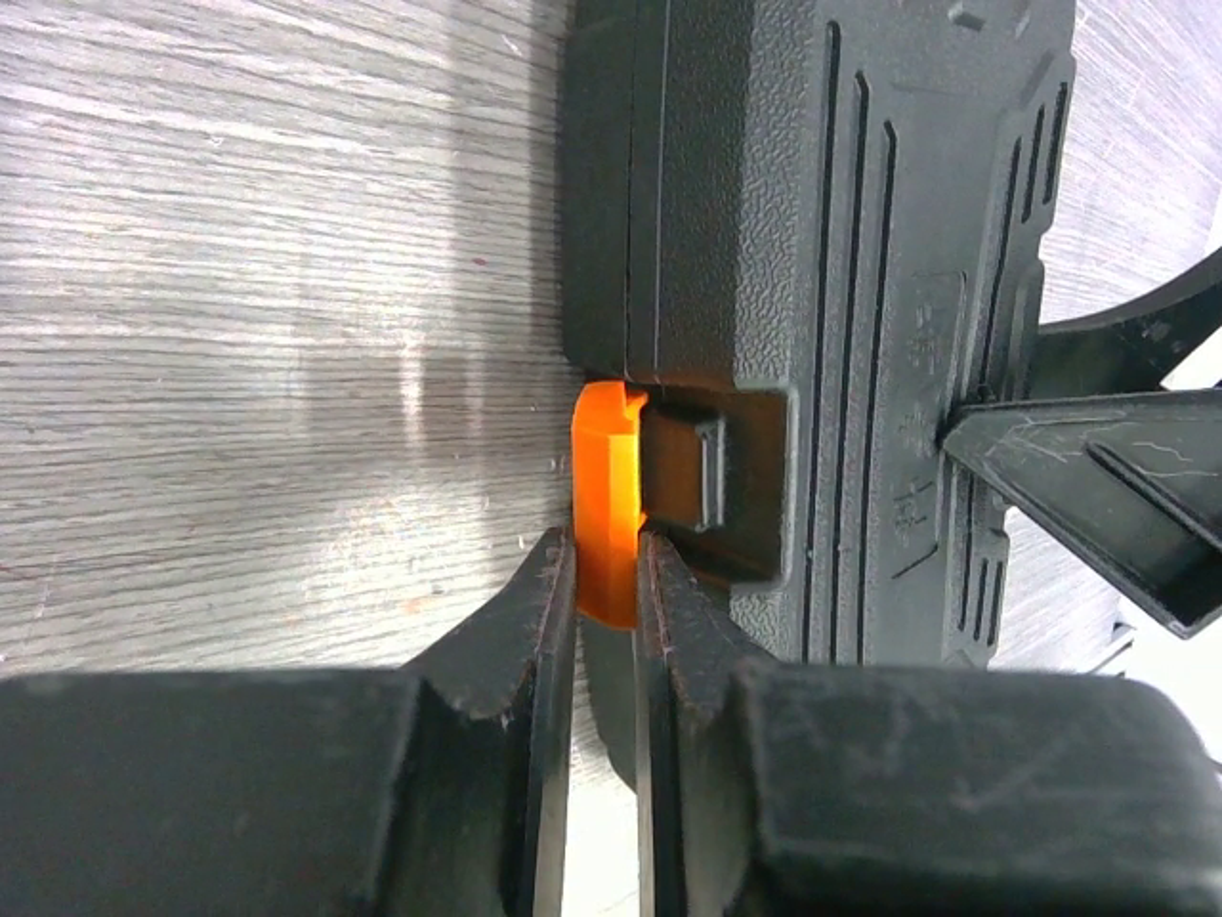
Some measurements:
**Let's figure out how wide the orange latch is.
[1] 24 mm
[2] 13 mm**
[2] 13 mm

**How far away does the orange latch sit from the point where this was shot?
[1] 32 mm
[2] 140 mm
[3] 52 mm
[4] 86 mm**
[2] 140 mm

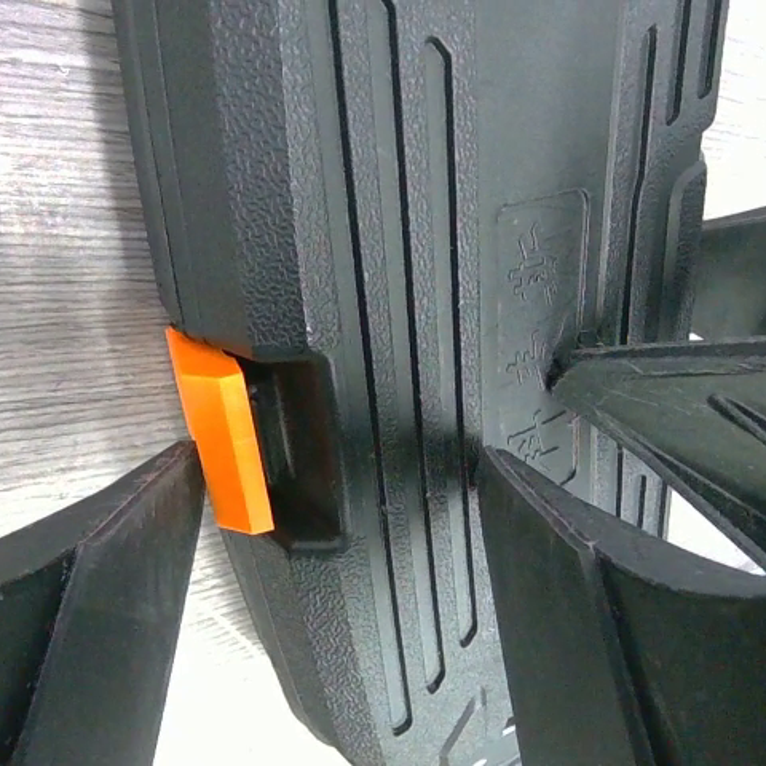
**How far away does the black plastic case at (414,198) sit from the point where this was shot?
[1] 120 mm
[2] 175 mm**
[1] 120 mm

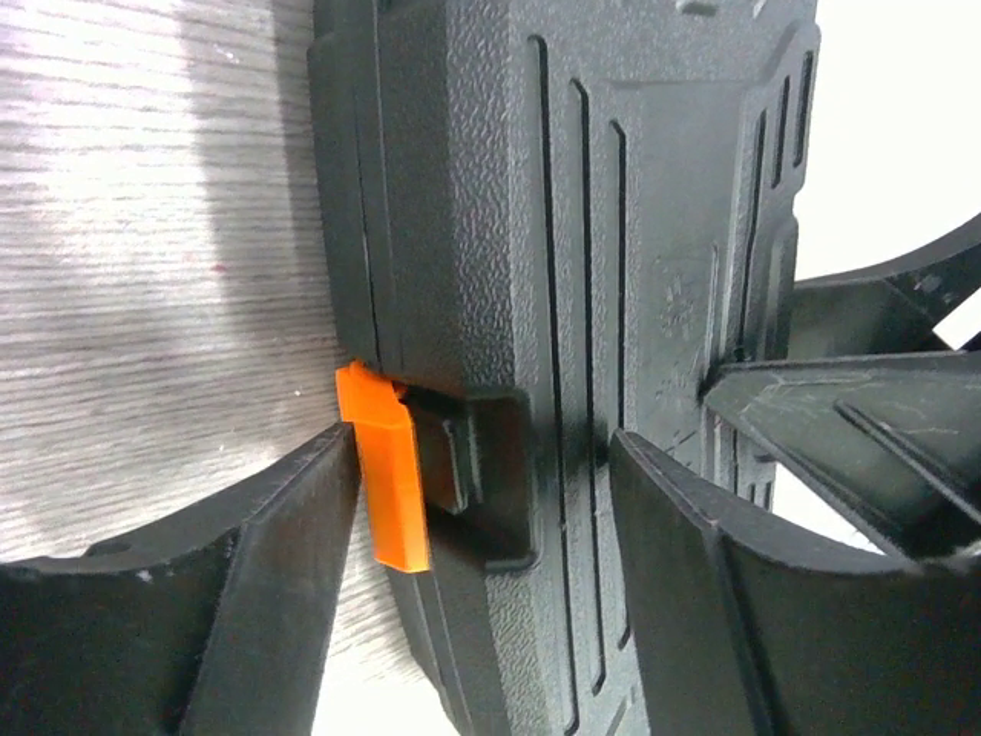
**How far away does the orange latch sit from the point where this was shot?
[1] 243 mm
[2] 139 mm**
[2] 139 mm

